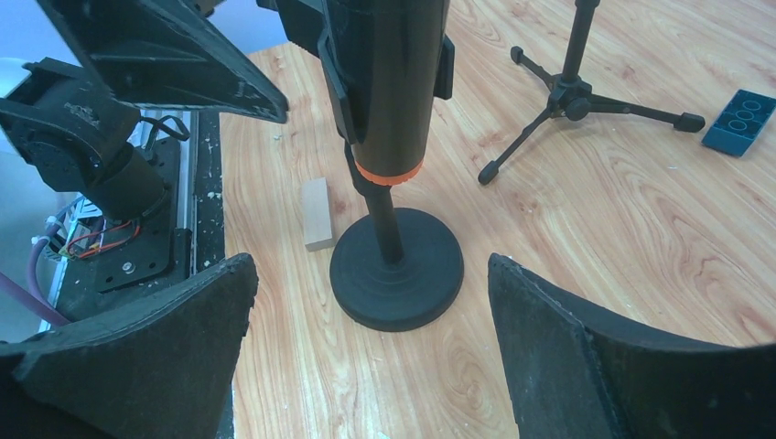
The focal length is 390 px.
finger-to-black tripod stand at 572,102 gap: 306 millimetres.
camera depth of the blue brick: 332 millimetres.
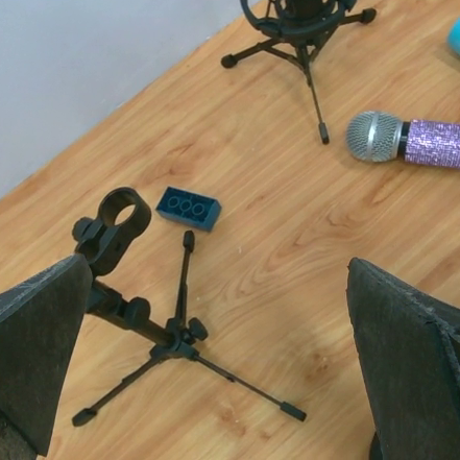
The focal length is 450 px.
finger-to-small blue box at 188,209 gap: 333 millimetres.
